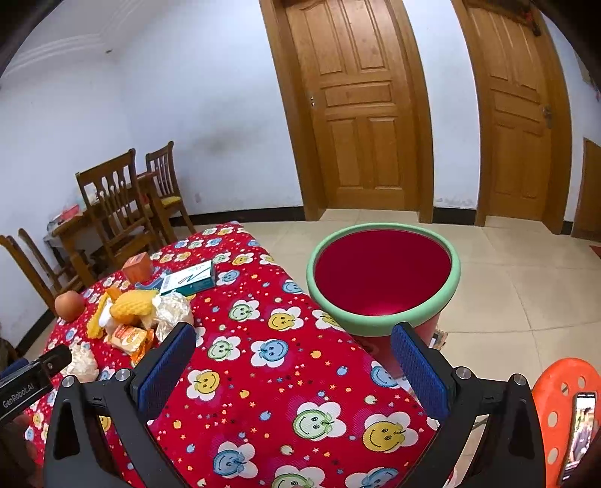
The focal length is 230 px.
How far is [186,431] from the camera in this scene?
0.141 m

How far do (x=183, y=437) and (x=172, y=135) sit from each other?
95.66 inches

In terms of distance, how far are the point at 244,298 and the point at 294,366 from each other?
0.408 ft

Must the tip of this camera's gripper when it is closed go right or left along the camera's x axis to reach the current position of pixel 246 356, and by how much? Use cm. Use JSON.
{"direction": "left", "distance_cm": 4.8}

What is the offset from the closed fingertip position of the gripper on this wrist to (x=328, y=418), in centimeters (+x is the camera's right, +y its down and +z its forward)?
(2.3, 8.4, 1.3)

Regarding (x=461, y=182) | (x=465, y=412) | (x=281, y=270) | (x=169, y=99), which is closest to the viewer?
(x=465, y=412)

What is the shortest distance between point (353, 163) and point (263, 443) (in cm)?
182.0

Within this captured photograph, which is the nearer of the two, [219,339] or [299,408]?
[299,408]

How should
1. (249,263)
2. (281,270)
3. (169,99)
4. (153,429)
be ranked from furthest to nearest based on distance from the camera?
1. (169,99)
2. (249,263)
3. (281,270)
4. (153,429)

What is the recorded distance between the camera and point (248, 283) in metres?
0.312

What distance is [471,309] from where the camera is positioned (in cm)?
78.3

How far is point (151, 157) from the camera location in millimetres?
1638

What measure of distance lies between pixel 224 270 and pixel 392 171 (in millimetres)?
1626

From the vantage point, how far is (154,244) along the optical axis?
1.310 meters

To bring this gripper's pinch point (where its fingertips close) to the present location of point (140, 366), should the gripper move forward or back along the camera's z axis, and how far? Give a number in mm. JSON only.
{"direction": "back", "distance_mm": 63}

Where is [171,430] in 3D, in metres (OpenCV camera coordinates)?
(-0.111, 0.154, 0.140)

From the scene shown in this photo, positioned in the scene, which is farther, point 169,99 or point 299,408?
point 169,99

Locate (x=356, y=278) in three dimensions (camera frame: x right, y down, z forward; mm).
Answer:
(131, 46, 487)

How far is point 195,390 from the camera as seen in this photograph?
179 millimetres

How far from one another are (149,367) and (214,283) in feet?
0.856

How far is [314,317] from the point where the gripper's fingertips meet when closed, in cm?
11.2

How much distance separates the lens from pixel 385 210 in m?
1.748

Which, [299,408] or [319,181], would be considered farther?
[319,181]

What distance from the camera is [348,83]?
4.300 feet

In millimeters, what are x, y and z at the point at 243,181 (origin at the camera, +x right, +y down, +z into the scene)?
(-437, -637, 1867)

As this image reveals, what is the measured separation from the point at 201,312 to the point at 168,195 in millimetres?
1823

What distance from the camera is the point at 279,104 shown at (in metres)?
1.389
